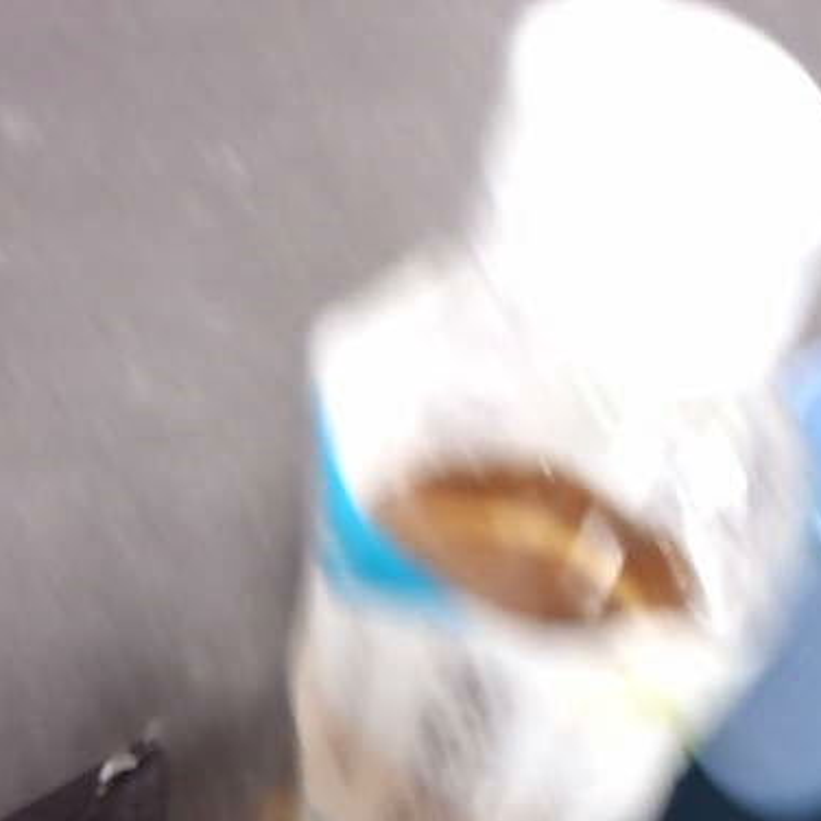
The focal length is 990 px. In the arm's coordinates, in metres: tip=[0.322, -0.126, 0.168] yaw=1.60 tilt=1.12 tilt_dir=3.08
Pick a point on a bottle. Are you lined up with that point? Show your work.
Bottle: at (560, 470)
Spot straight below the gripper: (544, 763)
Error right in the image ≈ -0.005 m
Error up in the image ≈ 0.012 m
Image right, in the arm's axes = (cos(yaw), sin(yaw)) = (cos(1.60), sin(1.60)) = (-0.029, 1.000)
Image up, in the arm's axes = (-sin(yaw), cos(yaw)) = (-1.000, -0.029)
Move = error right × image right + error up × image up = -0.005 × (-0.029, 1.000) + 0.012 × (-1.000, -0.029) = (-0.012, -0.005) m
New position = tip + move = (0.322, -0.126) + (-0.012, -0.005) = (0.310, -0.131) m
Length of the move = √((-0.012)² + (-0.005)²) = 0.013 m
Lined up (within 0.02 m)? 0.013 < 0.02, so yes
